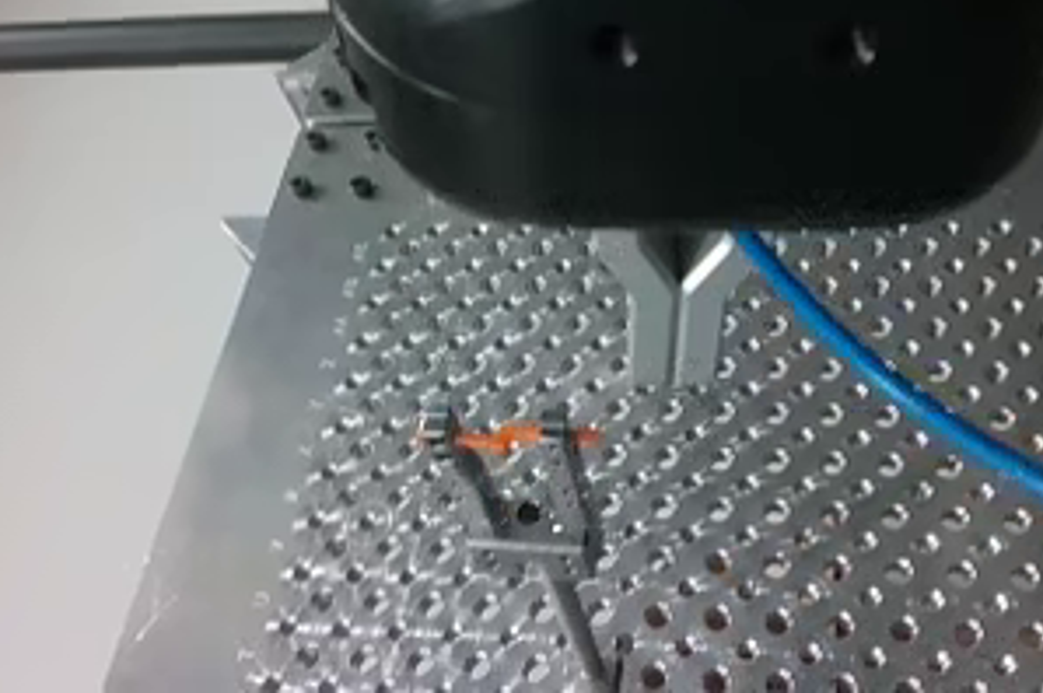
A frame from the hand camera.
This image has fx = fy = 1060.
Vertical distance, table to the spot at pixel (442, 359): 0.0 cm
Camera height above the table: 35.4 cm
